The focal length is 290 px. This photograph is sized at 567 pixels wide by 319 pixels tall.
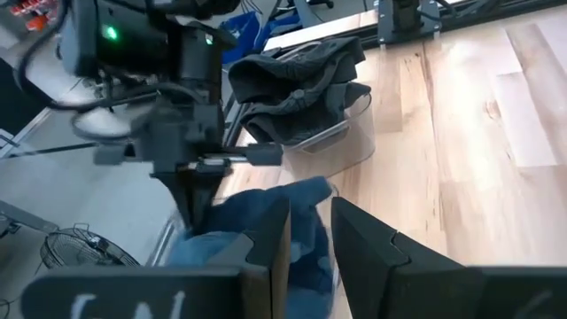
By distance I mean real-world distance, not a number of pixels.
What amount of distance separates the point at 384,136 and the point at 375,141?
0.02 meters

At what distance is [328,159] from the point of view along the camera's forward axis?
43.9 cm

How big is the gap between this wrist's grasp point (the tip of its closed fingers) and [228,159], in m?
0.18

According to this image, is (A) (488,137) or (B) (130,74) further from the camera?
(A) (488,137)

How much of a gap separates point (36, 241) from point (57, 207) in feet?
1.23

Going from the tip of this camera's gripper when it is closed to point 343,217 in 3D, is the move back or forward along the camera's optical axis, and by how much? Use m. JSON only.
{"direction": "back", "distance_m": 0.023}

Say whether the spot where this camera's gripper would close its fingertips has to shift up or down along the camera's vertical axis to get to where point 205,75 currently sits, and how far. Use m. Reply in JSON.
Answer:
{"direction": "up", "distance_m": 0.102}

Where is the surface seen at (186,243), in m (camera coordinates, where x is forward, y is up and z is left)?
(0.271, -0.077, 0.094)

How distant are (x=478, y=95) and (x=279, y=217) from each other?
1.676 ft

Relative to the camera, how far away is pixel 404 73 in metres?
0.56

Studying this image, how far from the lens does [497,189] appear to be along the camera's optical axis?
365 mm

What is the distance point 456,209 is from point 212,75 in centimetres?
33.9

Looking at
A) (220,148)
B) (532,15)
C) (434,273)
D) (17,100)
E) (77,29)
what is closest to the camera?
(434,273)

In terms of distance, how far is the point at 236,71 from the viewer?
424 millimetres

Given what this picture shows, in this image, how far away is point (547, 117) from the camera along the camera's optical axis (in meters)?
0.40

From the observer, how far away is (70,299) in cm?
3.6

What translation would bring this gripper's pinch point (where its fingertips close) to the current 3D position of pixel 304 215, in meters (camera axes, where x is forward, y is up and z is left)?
(0.161, -0.031, -0.007)

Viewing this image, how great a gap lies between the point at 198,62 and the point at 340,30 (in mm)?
582

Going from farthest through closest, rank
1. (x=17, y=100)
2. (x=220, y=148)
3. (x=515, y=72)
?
(x=17, y=100)
(x=515, y=72)
(x=220, y=148)

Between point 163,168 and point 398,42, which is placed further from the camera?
point 398,42

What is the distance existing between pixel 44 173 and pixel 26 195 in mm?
281

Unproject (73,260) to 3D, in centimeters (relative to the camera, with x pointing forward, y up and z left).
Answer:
(118.7, -41.2, 88.7)

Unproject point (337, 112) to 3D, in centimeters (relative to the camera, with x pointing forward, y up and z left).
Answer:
(40.4, 7.1, -7.3)

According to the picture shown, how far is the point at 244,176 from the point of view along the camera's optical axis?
21.93 inches

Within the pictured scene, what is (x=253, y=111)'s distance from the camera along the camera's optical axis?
420mm

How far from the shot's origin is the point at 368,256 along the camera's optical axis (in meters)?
0.07

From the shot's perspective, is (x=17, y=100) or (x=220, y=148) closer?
(x=220, y=148)
